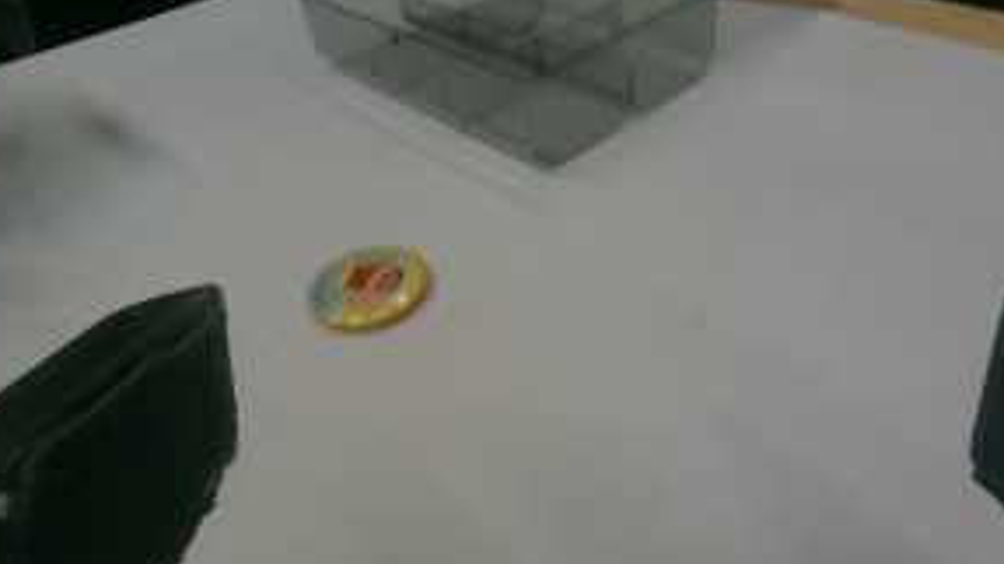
Q: What width must the gripper clear to close on the round cartoon badge?
A. 1.7 inches
B. 2.6 inches
A: A
Q: Kindly provide the distance between the box at pixel column 533, row 40 and the round cartoon badge at pixel column 372, row 282.
A. 4.4 inches
B. 15.0 inches
C. 8.1 inches
D. 2.4 inches
A: C
